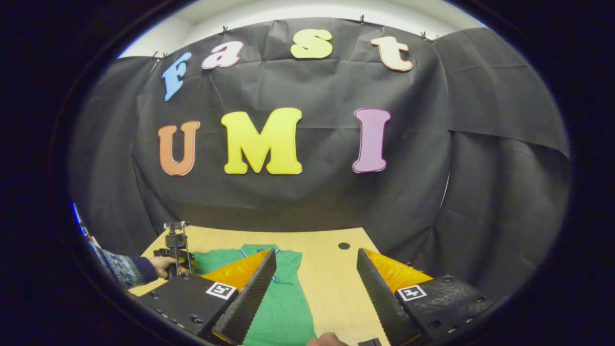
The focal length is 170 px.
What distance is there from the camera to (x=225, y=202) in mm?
718

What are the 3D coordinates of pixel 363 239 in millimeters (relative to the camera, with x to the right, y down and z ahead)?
(270, 373, 730)

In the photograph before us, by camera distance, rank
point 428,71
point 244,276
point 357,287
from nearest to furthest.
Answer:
point 244,276, point 357,287, point 428,71

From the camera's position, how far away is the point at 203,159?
67.3 centimetres

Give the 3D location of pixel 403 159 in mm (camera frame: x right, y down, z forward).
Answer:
(452, -78, 692)

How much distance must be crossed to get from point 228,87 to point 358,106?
1.953ft

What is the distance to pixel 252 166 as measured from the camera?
68.9 centimetres

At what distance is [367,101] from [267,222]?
0.799m

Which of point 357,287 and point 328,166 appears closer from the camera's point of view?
point 357,287

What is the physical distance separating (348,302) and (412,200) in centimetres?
62.3

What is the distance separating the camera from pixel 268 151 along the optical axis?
0.679 metres

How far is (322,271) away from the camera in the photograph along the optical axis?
52.8 cm

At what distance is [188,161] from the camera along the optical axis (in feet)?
2.184

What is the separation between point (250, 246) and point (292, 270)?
0.245m

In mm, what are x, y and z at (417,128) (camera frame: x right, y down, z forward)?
(522, -251, 649)

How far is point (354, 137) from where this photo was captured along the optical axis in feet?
2.185

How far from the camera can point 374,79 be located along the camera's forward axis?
627mm

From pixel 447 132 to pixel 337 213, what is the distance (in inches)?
29.72

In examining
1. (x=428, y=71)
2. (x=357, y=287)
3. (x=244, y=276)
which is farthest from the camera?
(x=428, y=71)

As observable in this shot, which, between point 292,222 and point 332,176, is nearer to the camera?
point 332,176

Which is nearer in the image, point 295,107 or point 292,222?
point 295,107

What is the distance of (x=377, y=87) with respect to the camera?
63.2 centimetres

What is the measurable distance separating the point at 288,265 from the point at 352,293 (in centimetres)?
27.7
